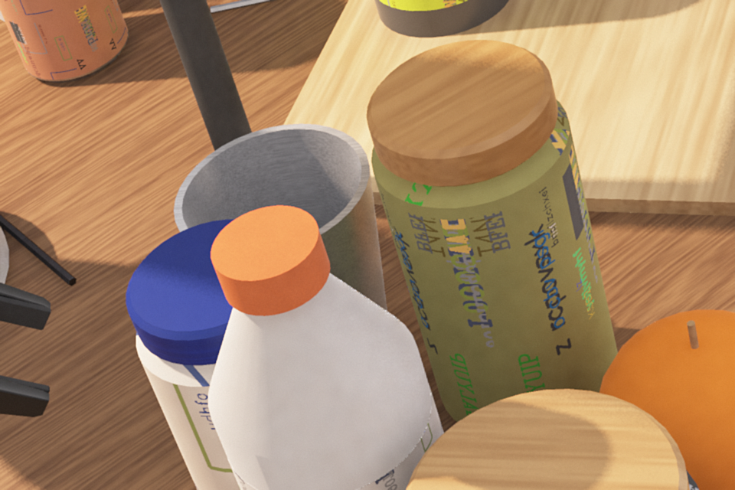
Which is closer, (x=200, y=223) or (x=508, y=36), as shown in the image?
(x=200, y=223)

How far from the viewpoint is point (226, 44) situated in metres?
0.909

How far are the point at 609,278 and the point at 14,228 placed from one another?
26.8 cm

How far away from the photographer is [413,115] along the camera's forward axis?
0.605m

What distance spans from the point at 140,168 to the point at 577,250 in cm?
28.1

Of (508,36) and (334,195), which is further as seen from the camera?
(508,36)

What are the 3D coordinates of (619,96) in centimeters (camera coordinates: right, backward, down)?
(10.5, -79.7, -6.2)

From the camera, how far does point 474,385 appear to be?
0.654 m

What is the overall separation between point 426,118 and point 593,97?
0.213m

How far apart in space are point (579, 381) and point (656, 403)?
0.221 ft

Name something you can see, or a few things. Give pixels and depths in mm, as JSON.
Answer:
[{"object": "jar", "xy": [491, 223], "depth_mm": 602}]

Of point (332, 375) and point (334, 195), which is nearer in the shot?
point (332, 375)

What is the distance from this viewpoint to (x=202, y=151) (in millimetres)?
849

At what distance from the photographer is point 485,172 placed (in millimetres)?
592

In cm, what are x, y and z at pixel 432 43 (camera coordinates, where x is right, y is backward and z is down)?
(2.9, -85.8, -9.0)

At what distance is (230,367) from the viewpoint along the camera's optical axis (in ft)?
1.740

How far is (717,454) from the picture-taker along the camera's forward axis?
584 millimetres

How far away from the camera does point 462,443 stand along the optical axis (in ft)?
1.723
